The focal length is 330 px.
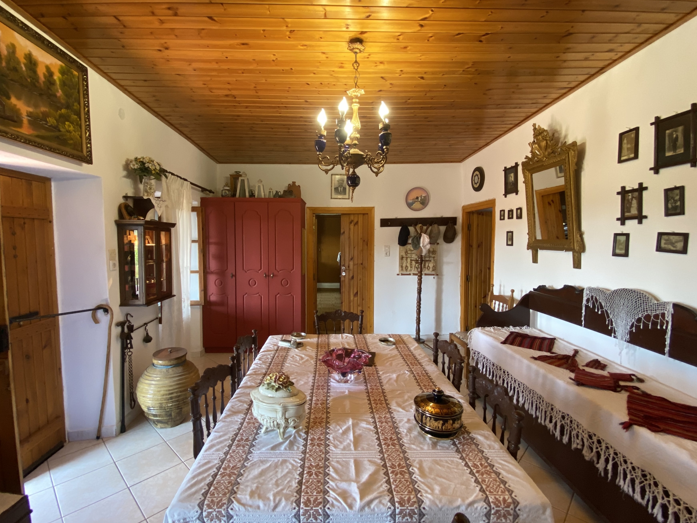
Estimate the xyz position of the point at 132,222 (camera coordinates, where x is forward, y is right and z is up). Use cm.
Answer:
(246, -165, 30)

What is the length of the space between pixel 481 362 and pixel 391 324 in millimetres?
2042

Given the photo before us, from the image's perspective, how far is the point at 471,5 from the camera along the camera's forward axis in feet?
5.56

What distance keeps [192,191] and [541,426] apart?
4023 millimetres

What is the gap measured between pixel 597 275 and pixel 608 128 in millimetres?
1022

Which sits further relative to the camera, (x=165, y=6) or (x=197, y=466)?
(x=165, y=6)

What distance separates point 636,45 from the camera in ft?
6.76

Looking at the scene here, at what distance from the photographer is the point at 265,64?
2.20 meters

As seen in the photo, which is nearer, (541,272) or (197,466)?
(197,466)

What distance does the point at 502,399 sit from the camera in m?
1.40

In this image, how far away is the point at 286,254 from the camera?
13.6 ft

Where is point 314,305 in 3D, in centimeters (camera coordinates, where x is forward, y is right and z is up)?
(499, -53, -67)

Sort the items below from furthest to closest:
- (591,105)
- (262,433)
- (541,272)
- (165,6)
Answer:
(541,272) > (591,105) > (165,6) > (262,433)

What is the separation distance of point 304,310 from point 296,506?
133 inches

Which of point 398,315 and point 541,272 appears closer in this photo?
point 541,272

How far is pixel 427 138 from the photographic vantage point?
3759mm

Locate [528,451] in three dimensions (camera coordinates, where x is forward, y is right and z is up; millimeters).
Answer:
(2388, 1278, -1361)

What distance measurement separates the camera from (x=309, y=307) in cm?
500

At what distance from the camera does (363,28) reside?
1865mm

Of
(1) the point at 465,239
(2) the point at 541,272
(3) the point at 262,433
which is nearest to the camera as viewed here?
(3) the point at 262,433

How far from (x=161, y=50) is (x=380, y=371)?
2396 millimetres

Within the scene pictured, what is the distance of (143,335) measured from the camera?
9.24 ft

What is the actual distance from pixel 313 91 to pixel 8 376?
2.60 m
